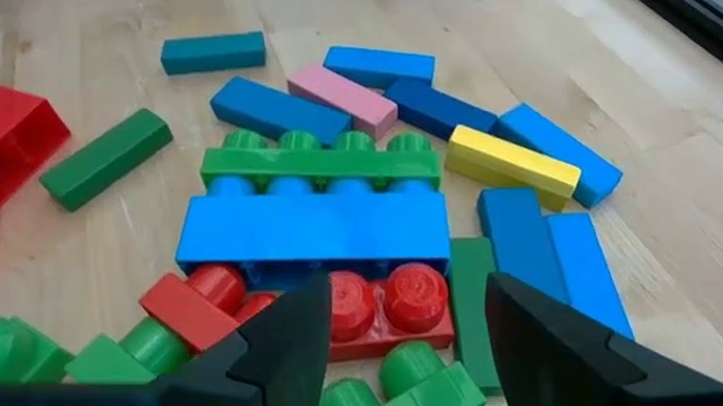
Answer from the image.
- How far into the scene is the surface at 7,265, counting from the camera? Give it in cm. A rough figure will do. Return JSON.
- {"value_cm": 25}
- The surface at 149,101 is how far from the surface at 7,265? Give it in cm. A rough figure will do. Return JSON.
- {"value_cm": 14}
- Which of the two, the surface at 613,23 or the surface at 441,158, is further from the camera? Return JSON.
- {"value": "surface at 613,23"}
